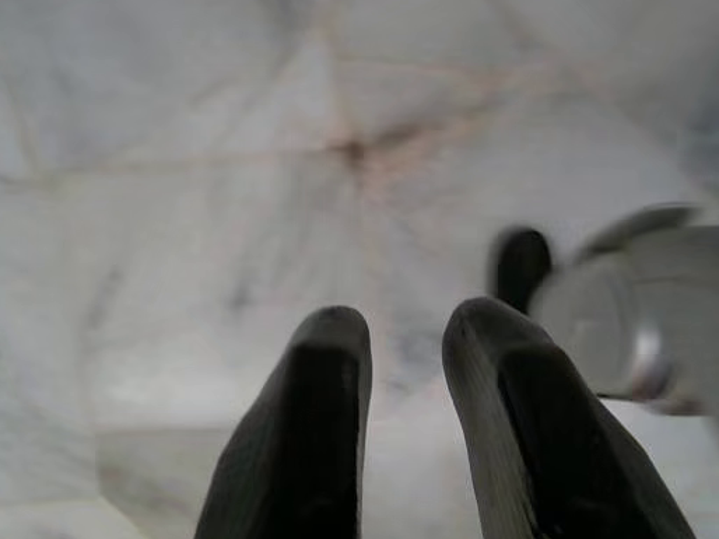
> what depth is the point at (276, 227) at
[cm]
Depth: 66.6 cm.
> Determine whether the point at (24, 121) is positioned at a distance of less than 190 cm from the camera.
Yes
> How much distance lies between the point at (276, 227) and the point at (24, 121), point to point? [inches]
They're about 15.9 in apart.
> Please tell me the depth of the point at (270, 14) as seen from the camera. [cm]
It's 64.9 cm away.
